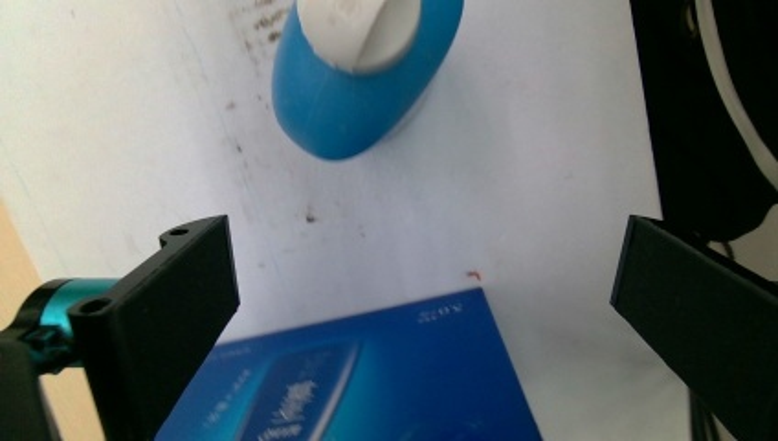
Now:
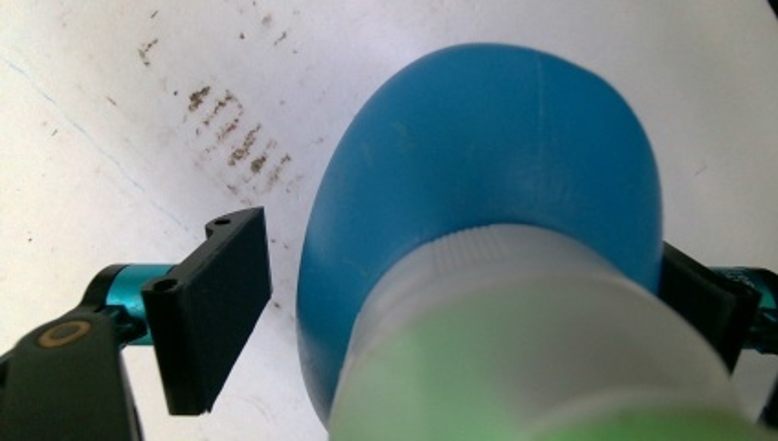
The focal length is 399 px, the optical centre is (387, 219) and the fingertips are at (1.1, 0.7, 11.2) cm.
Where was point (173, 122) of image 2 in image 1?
out of view
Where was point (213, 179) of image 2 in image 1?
[238, 34]
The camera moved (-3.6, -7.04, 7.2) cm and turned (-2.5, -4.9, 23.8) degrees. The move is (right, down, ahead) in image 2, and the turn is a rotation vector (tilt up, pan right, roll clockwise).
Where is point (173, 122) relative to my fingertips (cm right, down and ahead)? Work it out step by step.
Match in image 1: out of view, so can't triangulate
Depth ~ 21.4 cm
Right of the camera ~ -11.6 cm
Down from the camera ~ -5.3 cm
From the fingertips = (right, down, depth) - fingertips = (-11.6, -5.3, 21.4) - (1.1, 0.7, 11.2) = (-12.7, -6.0, 10.2) cm
Would the fingertips close on that exact spot? no
